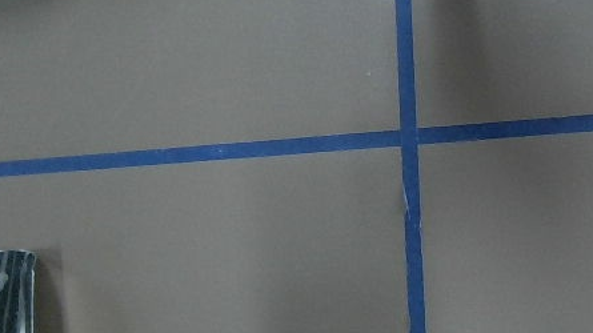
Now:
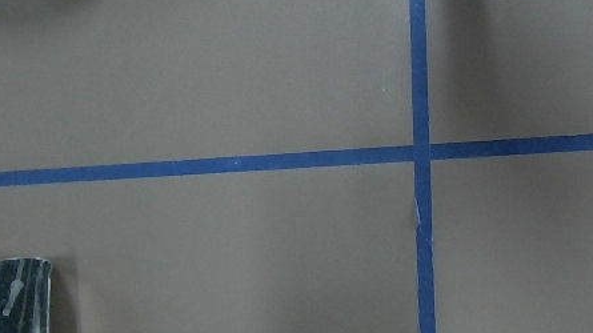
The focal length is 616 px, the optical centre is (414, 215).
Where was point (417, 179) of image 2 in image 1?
[405, 164]
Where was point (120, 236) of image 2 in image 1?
[105, 227]
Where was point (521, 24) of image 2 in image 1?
[509, 4]
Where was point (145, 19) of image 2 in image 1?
[126, 5]
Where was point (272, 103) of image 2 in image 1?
[256, 89]
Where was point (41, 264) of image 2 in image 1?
[26, 256]
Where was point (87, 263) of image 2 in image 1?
[72, 254]
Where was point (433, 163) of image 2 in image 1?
[421, 147]
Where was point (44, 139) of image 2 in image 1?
[26, 129]
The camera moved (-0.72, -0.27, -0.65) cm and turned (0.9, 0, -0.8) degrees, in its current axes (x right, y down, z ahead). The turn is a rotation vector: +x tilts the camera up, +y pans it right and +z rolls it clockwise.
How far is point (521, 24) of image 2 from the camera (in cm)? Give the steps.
In image 1: (509, 4)
Lens distortion: small
Corrected for the turn = (509, 4) rotated by (-0.9, 0, 0.8) degrees = (511, 16)
Shift in x = 511 - 521 = -10 px
Pixels from centre = 511 - 414 = 97 px
Depth = (focal length * move right - pixels from centre * move ahead) / shift = (616 * (-0.72) - 97 * (-0.65)) / (-10) = (-443.52 - (-63.05)) / (-10) = -380.47 / (-10) = 38.0 cm
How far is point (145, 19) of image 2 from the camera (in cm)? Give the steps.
In image 1: (126, 5)
Lens distortion: small
Corrected for the turn = (126, 5) rotated by (-0.9, 0, 0.8) degrees = (130, 12)
Shift in x = 130 - 145 = -15 px
Pixels from centre = 130 - 414 = -284 px
Depth = (focal length * move right - pixels from centre * move ahead) / shift = (616 * (-0.72) - (-284) * (-0.65)) / (-15) = (-443.52 - 184.6) / (-15) = -628.12 / (-15) = 41.9 cm
